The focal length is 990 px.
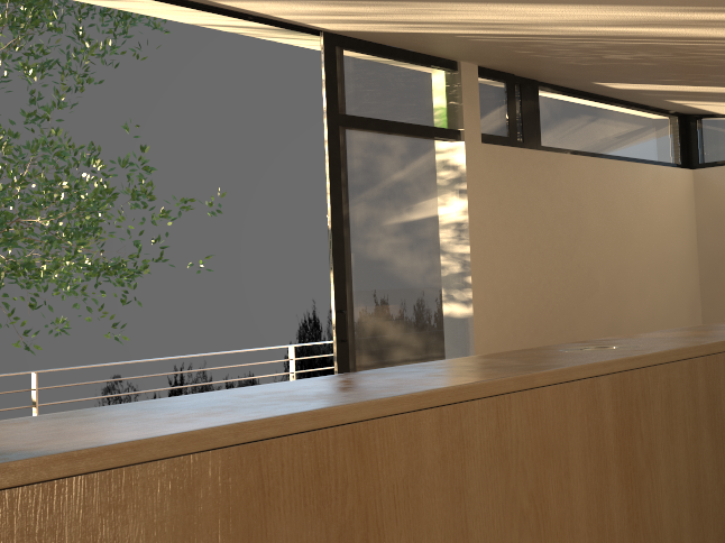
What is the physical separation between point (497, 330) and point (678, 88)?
80.7 inches

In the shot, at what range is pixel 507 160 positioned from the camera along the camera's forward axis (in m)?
6.31

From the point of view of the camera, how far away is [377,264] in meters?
5.50

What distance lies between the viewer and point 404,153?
18.7 feet

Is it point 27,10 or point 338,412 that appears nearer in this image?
point 338,412

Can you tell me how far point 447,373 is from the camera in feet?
4.59

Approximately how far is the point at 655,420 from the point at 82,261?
7.33 meters

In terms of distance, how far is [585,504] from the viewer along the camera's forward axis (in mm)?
1387

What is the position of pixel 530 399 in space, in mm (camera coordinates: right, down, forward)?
(222, 171, 1310)

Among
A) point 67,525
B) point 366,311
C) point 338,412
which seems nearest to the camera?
point 67,525

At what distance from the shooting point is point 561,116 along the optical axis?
6.92m

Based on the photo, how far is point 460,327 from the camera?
5962mm

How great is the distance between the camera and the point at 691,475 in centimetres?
161

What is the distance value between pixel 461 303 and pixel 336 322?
102 centimetres

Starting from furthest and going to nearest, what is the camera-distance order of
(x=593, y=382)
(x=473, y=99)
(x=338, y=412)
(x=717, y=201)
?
(x=717, y=201) > (x=473, y=99) > (x=593, y=382) > (x=338, y=412)

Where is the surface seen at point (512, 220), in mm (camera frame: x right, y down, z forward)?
(960, -327, 6310)

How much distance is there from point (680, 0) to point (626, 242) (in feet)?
12.6

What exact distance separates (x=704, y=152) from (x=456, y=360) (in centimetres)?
710

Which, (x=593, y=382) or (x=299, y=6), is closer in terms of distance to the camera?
(x=593, y=382)

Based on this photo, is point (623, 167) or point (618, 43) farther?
point (623, 167)

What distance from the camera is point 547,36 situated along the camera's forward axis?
4.77m

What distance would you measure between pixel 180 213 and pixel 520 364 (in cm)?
710

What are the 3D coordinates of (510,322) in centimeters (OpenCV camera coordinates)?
(93, 33, 624)
